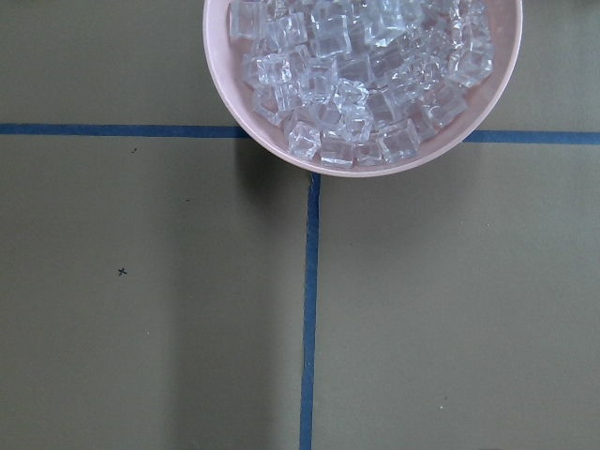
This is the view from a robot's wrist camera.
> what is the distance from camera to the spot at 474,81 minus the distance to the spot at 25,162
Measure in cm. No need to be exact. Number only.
-9
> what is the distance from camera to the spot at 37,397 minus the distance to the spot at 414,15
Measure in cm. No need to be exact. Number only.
8
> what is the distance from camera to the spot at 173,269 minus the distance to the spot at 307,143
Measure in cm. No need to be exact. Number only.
7
